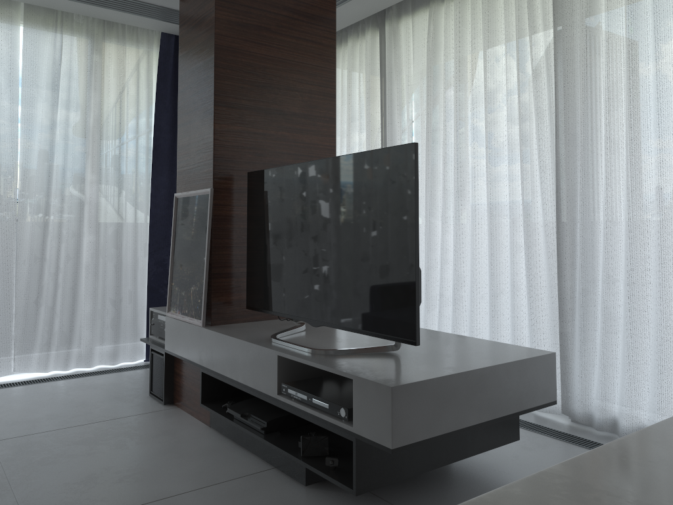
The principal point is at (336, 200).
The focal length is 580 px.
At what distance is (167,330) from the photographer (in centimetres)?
328

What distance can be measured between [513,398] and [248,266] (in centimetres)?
144

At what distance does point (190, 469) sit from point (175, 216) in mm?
1432

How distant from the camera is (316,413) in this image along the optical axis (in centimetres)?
209

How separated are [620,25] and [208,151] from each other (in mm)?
2160

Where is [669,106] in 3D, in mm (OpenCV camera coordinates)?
(1512, -429, 2637)

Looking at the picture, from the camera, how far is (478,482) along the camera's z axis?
89.4 inches

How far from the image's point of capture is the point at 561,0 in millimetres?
3068

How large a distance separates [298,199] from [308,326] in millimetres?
723

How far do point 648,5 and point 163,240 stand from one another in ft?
11.7

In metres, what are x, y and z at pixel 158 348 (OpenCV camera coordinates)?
(-1.04, 0.86, 3.38)

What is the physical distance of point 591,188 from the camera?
9.47 ft

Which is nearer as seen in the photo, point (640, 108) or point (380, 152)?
point (380, 152)

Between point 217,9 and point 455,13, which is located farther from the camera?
point 455,13

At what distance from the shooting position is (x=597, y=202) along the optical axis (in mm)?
2894

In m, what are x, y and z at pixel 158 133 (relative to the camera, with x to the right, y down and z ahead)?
(-1.39, -0.53, 4.53)

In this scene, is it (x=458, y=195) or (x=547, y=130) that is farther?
(x=458, y=195)

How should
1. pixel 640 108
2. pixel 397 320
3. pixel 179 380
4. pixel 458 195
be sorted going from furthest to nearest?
pixel 458 195 → pixel 179 380 → pixel 640 108 → pixel 397 320

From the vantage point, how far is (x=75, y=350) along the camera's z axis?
4130 mm

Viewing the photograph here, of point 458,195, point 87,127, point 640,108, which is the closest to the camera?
point 640,108

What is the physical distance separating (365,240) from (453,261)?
59.8 inches

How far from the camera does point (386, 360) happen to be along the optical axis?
2.16 metres

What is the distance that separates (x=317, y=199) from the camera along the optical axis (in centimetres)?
249
